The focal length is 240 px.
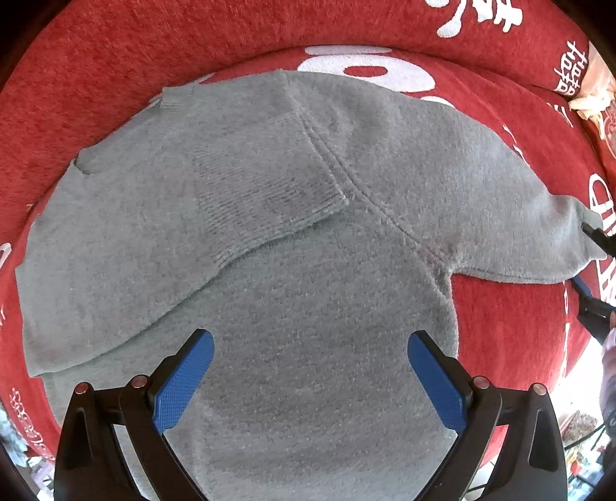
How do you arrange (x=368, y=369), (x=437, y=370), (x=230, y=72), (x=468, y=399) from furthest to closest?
(x=230, y=72) → (x=368, y=369) → (x=437, y=370) → (x=468, y=399)

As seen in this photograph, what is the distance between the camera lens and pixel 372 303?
155mm

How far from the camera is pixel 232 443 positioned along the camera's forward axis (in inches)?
5.11

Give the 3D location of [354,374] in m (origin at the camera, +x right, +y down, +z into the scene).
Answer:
(0.029, 0.075, 0.144)

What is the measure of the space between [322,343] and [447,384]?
0.093 metres

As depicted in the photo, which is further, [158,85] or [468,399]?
[158,85]

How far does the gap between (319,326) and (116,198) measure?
8.48 inches

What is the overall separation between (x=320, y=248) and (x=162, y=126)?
207mm

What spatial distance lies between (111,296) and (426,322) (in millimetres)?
245

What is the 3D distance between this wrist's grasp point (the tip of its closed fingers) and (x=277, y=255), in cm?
5.5

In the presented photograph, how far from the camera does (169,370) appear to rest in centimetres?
6.9

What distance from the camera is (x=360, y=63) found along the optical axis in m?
0.222

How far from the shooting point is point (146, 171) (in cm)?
17.2

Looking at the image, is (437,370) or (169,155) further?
(169,155)

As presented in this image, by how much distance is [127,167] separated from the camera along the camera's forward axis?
0.566 feet

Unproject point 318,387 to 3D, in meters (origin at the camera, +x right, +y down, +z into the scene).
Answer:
(0.006, 0.084, 0.142)

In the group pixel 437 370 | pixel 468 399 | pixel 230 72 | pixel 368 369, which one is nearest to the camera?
pixel 468 399

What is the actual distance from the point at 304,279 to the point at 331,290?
0.78 inches

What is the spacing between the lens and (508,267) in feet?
0.505

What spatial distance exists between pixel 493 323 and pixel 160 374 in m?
0.223

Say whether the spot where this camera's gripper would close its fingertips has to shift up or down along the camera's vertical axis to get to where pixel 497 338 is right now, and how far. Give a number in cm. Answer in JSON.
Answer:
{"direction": "down", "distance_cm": 3.0}

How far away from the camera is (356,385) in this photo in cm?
14.2

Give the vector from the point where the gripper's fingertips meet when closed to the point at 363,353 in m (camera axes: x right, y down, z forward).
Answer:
(0.036, 0.027, 0.017)

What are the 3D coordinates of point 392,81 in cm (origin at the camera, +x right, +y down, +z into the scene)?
(10.1, -22.0, 21.8)

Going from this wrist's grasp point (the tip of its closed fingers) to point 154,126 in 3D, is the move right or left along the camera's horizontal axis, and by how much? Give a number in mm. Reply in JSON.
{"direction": "left", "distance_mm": 165}

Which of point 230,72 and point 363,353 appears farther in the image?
point 230,72

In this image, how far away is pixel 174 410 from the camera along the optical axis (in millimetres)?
63
